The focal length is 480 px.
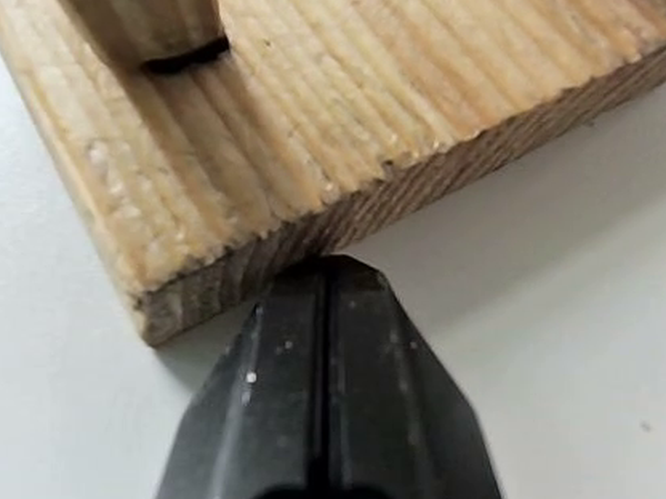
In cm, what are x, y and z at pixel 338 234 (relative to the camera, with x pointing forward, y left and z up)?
(8.7, -0.1, 0.3)

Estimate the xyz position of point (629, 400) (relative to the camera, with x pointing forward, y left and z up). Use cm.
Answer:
(9.2, -5.6, -2.9)

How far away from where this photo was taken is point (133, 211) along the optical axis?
0.071m

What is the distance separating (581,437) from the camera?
8.8cm

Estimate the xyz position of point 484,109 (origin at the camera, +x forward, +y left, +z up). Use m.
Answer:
(0.085, -0.027, 0.025)

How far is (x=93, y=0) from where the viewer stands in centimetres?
6.7

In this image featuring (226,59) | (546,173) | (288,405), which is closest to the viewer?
(288,405)

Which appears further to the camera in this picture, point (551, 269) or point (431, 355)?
point (551, 269)

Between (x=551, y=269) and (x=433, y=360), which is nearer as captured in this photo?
(x=433, y=360)

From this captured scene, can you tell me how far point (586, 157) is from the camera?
11.3 cm

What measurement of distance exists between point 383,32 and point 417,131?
0.022 meters

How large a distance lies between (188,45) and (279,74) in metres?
0.015

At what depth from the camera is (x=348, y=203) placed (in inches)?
3.07

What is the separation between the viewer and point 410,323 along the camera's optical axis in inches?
3.05

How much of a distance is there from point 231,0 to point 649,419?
0.110 metres

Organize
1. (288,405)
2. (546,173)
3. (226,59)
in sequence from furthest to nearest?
(546,173)
(226,59)
(288,405)

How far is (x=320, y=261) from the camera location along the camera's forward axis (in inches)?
3.51

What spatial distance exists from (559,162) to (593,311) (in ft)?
0.116

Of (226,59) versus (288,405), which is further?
(226,59)

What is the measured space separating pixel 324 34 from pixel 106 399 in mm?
74

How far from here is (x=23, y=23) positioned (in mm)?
81

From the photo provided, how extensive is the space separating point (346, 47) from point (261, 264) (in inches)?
1.64

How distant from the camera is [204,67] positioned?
82mm
